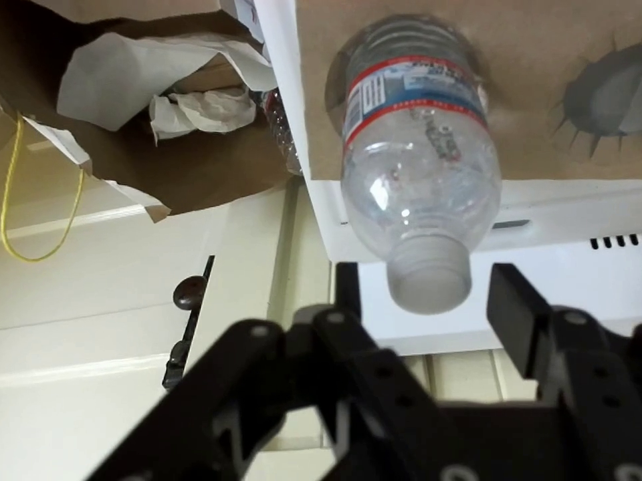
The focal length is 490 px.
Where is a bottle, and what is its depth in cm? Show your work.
Location: (424, 166)
Endpoints: (342, 166), (498, 163)
Size in pixels = √((498 − 342)² + (166 − 163)²) = 156 px
Real size ≈ 5.8 cm
Distance from the camera = focal length × real size / size in pixels = 490 × 5.8 / 156 = 18.2 cm
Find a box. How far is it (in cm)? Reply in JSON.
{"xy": [529, 127], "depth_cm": 25.5}
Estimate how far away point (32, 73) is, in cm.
46.4
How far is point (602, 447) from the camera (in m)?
0.07
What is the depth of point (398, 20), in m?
0.22
